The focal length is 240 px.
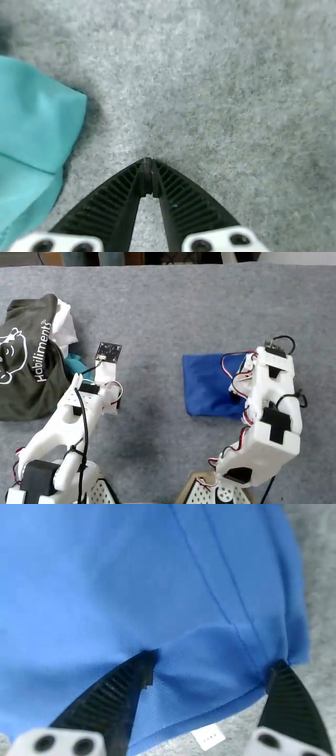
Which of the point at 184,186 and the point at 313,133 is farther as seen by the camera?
the point at 313,133

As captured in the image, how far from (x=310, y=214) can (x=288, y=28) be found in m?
0.10

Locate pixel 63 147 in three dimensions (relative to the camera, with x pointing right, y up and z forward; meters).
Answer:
(-0.047, -0.010, 0.110)

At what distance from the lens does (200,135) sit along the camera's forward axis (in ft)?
0.42

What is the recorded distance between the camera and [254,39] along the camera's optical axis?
0.12 metres

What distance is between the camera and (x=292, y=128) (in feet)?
0.42

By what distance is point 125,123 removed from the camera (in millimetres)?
125

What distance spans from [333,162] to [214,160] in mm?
62

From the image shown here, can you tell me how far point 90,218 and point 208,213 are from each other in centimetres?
4.2

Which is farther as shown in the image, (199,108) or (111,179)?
(199,108)

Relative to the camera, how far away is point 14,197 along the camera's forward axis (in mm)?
99

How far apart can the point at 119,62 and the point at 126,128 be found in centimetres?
3.3

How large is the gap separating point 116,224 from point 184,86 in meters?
0.07

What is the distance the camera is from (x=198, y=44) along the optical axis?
12.0cm

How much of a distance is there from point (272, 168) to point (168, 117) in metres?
0.06

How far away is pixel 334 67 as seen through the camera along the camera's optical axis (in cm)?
12.3

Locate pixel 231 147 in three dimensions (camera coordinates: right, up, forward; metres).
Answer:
(0.033, -0.011, 0.128)

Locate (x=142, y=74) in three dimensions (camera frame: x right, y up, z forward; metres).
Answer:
(-0.013, 0.026, 0.122)

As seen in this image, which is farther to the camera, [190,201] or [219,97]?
[219,97]

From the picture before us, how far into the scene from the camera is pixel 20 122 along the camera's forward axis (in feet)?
0.31

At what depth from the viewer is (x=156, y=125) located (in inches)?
4.95
